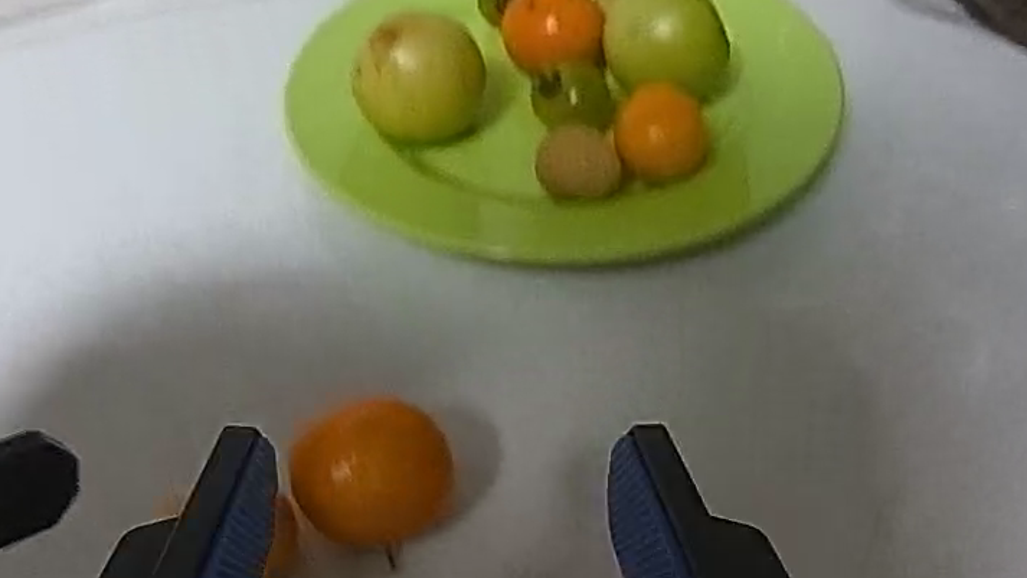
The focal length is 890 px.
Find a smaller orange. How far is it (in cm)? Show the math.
Pixel: (657, 130)
Endpoints: (646, 86), (673, 180)
Apparent size = sqrt((673 - 646)^2 + (180 - 86)^2) = 98 px
True size ≈ 3.3 cm
Distance = focal length * true size / apparent size = 890 * 3.3 / 98 = 30.0 cm
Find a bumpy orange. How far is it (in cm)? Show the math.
Pixel: (369, 467)
Endpoints: (339, 408), (405, 540)
Apparent size = sqrt((405 - 339)^2 + (540 - 408)^2) = 148 px
True size ≈ 3.6 cm
Distance = focal length * true size / apparent size = 890 * 3.6 / 148 = 21.6 cm
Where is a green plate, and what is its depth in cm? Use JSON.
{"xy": [473, 195], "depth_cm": 30.1}
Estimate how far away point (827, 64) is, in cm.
32.1
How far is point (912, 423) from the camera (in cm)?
22.3
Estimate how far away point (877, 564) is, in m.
0.19
